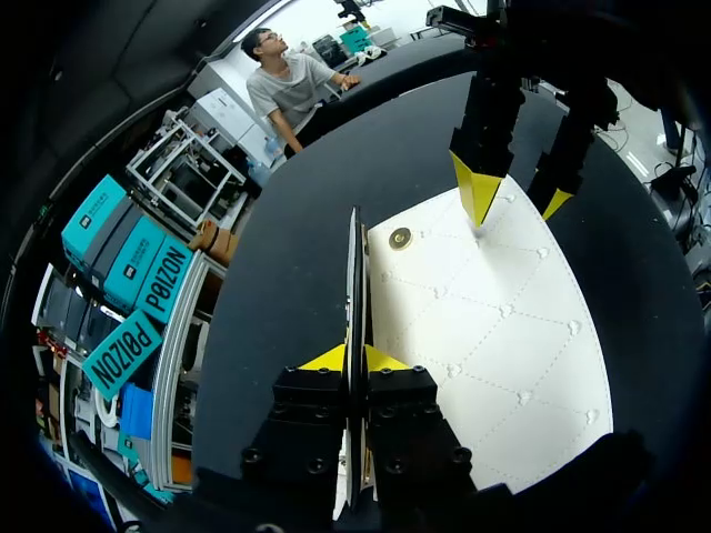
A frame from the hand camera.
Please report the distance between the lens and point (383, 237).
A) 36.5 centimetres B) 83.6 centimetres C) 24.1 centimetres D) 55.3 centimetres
C)
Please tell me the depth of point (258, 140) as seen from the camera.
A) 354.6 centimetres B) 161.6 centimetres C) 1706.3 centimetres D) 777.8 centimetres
A)
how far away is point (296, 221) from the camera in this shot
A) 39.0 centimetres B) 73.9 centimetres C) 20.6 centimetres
A)
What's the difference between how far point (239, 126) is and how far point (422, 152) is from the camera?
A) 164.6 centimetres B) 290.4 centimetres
B)
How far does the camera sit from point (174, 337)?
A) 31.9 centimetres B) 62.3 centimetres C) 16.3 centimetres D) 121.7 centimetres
B)
